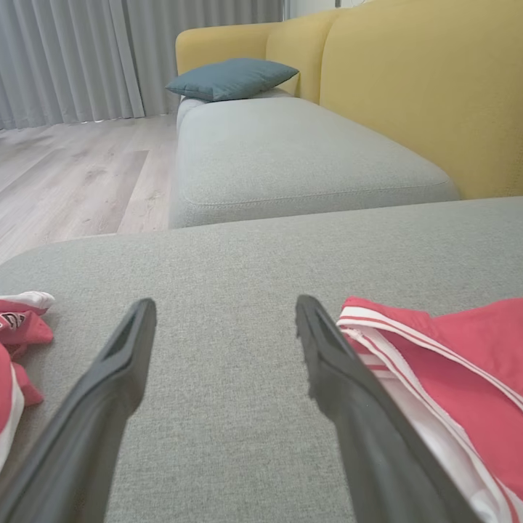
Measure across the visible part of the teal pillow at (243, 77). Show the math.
Physical span: about 65.1 cm
Endpoints: (166, 88), (297, 70)
Span in the image = sqrt((297 - 166)^2 + (88 - 70)^2) = 132 px
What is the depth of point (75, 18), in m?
3.050
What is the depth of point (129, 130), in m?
3.009
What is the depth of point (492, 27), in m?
0.605
